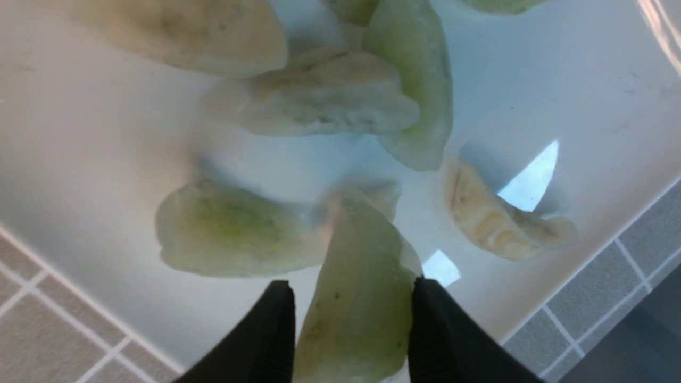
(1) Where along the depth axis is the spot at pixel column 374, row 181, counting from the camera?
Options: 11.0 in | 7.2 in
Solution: 7.2 in
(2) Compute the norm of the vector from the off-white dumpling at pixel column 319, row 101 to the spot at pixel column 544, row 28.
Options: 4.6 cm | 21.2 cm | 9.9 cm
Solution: 9.9 cm
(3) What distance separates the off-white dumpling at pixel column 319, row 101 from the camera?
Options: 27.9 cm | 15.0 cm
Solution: 15.0 cm
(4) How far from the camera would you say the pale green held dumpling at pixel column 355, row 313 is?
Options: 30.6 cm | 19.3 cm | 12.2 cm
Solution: 12.2 cm
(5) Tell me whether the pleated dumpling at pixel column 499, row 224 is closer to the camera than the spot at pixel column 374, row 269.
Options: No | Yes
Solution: No
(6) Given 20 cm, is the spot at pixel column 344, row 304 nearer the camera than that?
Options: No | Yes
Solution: Yes
